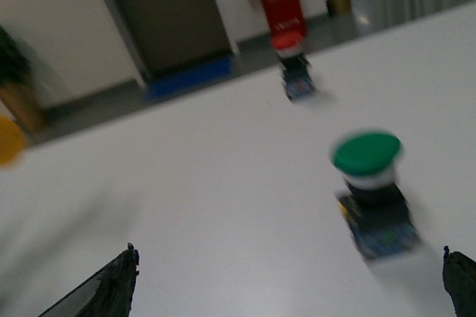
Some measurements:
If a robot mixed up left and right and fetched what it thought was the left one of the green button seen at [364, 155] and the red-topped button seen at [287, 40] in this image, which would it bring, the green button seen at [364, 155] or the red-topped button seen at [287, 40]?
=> the green button
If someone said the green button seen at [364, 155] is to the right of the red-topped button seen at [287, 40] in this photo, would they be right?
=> yes
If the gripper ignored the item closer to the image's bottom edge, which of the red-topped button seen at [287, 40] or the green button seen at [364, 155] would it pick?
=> the red-topped button
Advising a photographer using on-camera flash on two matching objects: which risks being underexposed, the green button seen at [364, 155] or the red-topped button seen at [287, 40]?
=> the red-topped button
